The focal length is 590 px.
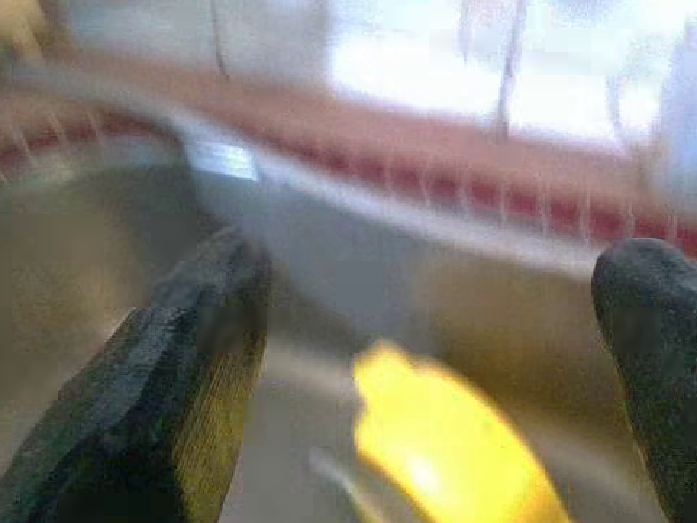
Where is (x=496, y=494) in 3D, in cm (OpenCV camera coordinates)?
(5.8, 9.2, 23.2)

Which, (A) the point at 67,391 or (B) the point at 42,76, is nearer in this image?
(A) the point at 67,391

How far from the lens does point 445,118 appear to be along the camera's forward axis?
1.119 feet

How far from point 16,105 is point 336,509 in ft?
0.942

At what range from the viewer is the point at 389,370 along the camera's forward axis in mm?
290

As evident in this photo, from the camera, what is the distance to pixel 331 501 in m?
0.325

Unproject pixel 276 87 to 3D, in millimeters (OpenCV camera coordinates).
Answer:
(-46, -111, 371)

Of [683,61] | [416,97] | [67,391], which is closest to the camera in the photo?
[67,391]

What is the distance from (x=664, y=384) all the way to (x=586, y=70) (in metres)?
0.264

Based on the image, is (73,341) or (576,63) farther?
(73,341)

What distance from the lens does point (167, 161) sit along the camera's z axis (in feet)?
1.067

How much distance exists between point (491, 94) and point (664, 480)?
11.01 inches

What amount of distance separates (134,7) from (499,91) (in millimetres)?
244

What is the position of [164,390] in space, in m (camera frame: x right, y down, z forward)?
(-0.019, 0.013, 0.063)

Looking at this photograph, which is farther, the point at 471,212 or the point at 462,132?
the point at 462,132

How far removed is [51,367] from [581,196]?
1.008 feet

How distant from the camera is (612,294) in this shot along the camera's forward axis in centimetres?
9.3

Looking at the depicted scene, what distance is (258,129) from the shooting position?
32.8cm

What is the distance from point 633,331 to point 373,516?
0.683ft

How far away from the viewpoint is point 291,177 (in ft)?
0.977

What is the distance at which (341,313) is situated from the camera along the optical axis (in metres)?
0.339

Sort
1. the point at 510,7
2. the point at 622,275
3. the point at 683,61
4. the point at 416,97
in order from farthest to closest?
the point at 416,97, the point at 510,7, the point at 683,61, the point at 622,275

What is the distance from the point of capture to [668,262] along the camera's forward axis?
0.280 ft
